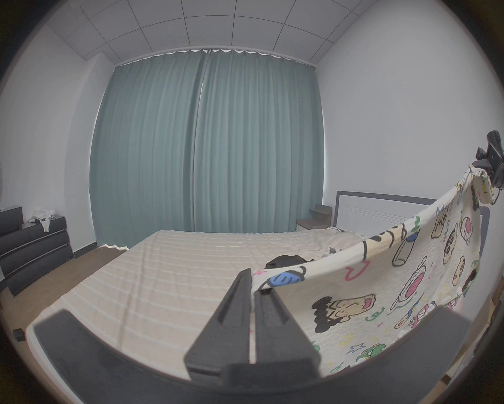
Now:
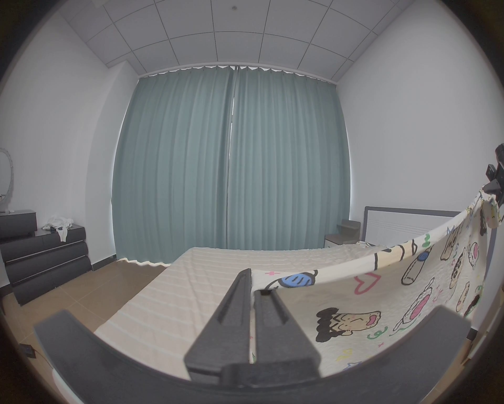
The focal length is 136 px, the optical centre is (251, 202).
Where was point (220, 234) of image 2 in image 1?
[187, 217]
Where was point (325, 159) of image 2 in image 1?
[297, 142]
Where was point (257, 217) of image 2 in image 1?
[223, 201]
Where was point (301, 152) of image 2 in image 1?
[270, 134]
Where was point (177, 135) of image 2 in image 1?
[147, 122]
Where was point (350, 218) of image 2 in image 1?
[323, 203]
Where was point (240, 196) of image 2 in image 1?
[206, 180]
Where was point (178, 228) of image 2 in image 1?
[149, 213]
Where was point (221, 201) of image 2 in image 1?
[187, 185]
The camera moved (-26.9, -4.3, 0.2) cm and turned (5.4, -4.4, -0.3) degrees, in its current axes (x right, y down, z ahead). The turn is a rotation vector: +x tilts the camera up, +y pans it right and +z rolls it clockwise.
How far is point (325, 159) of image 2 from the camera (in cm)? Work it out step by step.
In image 1: (297, 142)
Lens distortion: too large to triangulate
Estimated depth: about 161.7 cm
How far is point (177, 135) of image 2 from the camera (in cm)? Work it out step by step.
In image 1: (147, 122)
Lens distortion: too large to triangulate
Estimated depth: about 144.0 cm
